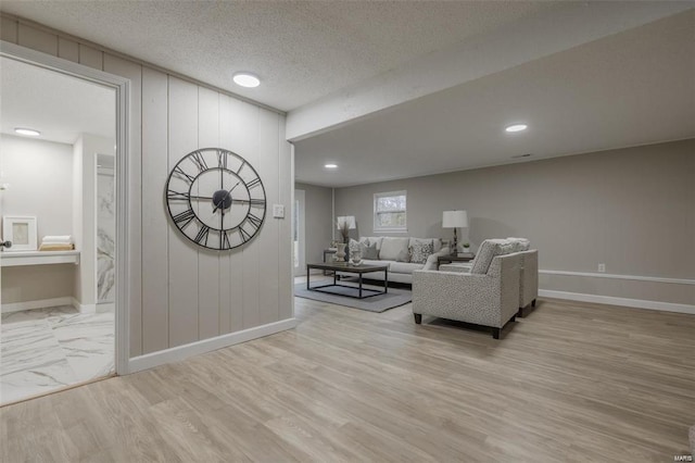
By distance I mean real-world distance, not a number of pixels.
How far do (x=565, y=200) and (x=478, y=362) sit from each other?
356 cm

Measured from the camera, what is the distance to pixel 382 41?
201cm

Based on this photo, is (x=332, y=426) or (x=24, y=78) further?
(x=24, y=78)

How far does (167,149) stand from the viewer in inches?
92.4

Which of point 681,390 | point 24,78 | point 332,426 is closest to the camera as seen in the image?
point 332,426

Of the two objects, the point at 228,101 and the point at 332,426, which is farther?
the point at 228,101

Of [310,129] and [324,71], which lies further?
[310,129]

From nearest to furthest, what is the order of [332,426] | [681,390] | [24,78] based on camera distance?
[332,426]
[681,390]
[24,78]

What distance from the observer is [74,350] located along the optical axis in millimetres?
2621

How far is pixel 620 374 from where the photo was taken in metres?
2.15

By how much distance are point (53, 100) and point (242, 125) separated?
170 centimetres

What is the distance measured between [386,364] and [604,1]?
2.48 m

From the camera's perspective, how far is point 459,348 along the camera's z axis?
2645 millimetres

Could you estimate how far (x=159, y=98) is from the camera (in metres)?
2.31

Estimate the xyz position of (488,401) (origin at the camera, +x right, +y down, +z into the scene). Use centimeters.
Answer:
(80, 97, 180)

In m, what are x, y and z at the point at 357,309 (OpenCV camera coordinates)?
(0.13, 0.98, 3.99)

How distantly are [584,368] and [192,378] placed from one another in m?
2.71

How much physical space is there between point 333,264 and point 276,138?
250cm

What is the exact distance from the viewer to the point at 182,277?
2416 mm

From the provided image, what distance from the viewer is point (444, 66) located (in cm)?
211

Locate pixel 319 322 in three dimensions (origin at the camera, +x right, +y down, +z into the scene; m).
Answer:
(-0.30, 0.98, 3.42)

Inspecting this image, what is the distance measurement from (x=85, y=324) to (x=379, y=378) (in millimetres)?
3260

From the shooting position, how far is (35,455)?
4.47 feet
